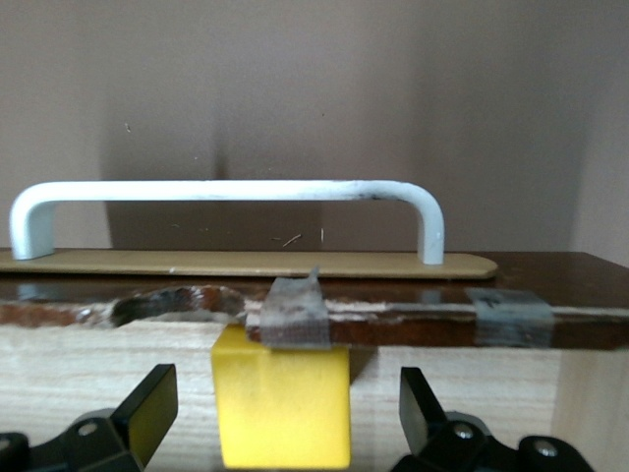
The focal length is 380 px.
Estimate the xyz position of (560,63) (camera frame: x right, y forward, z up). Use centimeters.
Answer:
(16.2, 25.1, 11.6)

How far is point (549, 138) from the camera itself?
0.263 meters

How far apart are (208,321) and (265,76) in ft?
0.663

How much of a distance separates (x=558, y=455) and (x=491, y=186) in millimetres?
215

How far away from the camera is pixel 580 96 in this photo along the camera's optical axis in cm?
25.5

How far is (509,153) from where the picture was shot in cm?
26.8

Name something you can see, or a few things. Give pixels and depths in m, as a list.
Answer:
- white handle (227, 191): 0.137 m
- yellow block (283, 410): 0.137 m

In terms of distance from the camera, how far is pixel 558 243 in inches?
11.06

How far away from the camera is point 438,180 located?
0.908ft

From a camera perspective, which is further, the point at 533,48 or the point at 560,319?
the point at 533,48

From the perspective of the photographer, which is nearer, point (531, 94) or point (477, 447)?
point (477, 447)

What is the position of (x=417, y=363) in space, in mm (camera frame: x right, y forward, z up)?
(47, 179, -59)

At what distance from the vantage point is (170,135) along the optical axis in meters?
0.284

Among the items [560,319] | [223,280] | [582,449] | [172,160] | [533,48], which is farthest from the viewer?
[172,160]

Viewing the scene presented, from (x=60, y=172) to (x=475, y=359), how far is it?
32.2 centimetres

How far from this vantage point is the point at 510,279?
0.125m

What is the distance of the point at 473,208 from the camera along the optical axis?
0.280 meters

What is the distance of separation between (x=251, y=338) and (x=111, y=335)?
119 millimetres
